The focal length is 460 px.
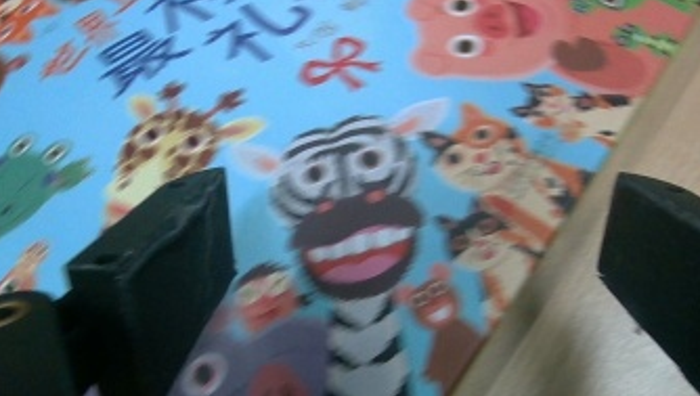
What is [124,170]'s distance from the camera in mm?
143

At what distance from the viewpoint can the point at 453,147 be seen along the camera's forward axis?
0.131 metres

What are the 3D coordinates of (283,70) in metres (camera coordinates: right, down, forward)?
(-0.022, -0.043, 0.153)

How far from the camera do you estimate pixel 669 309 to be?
0.238 feet

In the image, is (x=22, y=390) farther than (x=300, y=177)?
No

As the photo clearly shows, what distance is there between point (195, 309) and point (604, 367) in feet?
0.299

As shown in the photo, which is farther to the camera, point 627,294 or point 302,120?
point 302,120

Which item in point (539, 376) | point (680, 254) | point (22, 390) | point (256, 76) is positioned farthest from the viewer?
point (256, 76)

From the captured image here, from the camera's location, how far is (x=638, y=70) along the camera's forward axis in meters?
0.137

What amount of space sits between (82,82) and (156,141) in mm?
45

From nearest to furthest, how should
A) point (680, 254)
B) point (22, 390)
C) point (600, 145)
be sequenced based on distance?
1. point (22, 390)
2. point (680, 254)
3. point (600, 145)

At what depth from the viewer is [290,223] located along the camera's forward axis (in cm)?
12.7

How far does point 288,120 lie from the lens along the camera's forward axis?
0.142 meters

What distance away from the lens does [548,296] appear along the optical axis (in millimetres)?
114

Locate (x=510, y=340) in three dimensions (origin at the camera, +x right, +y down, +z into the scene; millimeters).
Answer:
(39, 35, 111)

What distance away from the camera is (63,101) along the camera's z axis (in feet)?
0.534

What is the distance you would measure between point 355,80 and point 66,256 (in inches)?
3.88

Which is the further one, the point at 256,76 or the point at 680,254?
the point at 256,76

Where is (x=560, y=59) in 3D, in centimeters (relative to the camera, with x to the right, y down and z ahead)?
(6.8, -4.5, 14.1)

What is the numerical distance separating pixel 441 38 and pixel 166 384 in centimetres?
12.7

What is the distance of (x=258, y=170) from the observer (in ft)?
0.444

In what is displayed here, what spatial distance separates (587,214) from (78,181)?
5.96 inches
